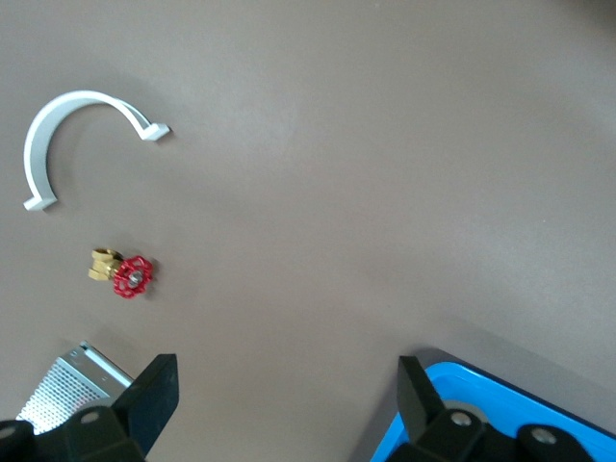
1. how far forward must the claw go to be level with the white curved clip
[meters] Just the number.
0.288
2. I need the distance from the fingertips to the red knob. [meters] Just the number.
0.330
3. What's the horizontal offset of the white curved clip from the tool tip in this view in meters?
0.277 left
